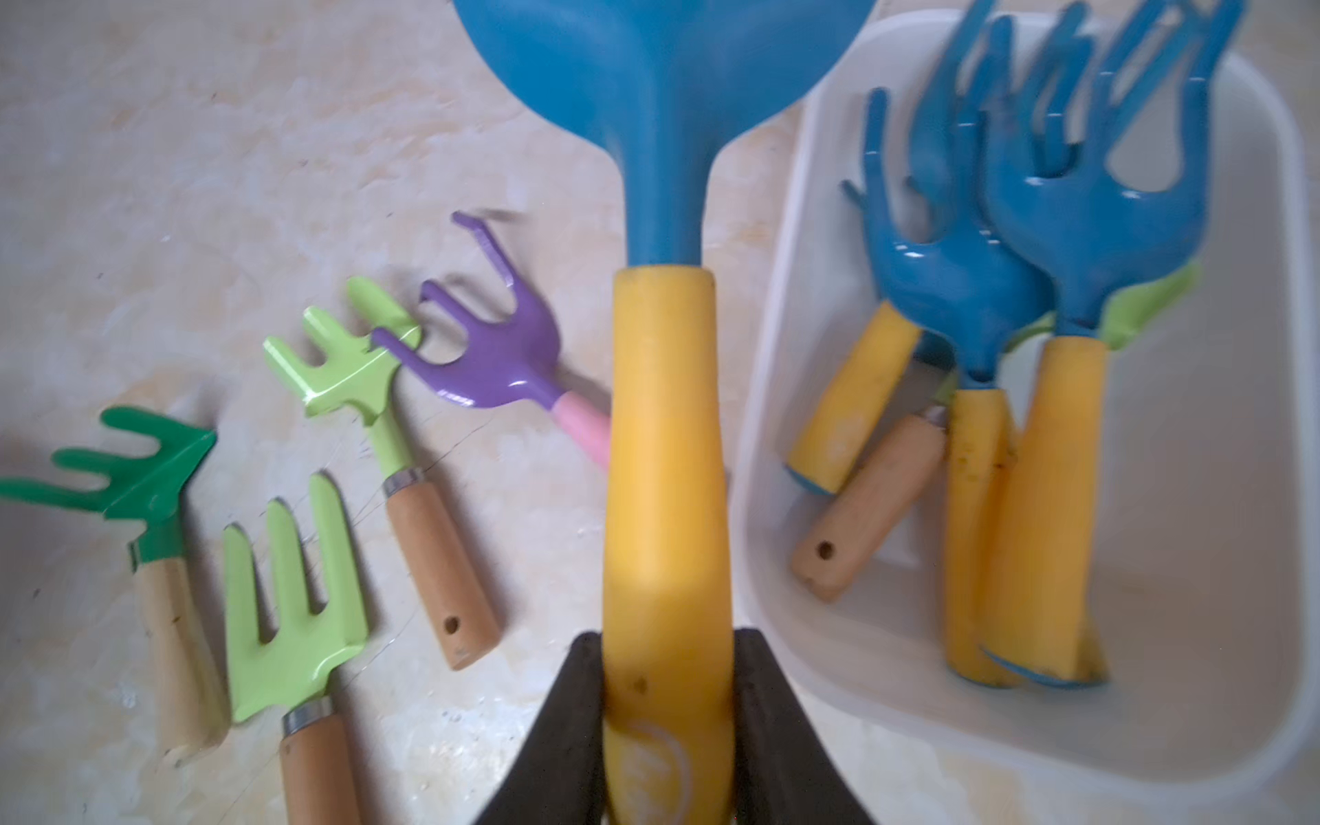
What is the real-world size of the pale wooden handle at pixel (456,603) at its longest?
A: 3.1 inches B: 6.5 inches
A: 3.1 inches
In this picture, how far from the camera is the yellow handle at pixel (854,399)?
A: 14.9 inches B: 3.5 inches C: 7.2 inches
C: 7.2 inches
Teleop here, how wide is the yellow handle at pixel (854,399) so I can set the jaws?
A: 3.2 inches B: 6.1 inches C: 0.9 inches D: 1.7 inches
C: 0.9 inches
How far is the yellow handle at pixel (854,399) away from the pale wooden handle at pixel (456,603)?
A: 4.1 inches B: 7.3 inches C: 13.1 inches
B: 7.3 inches
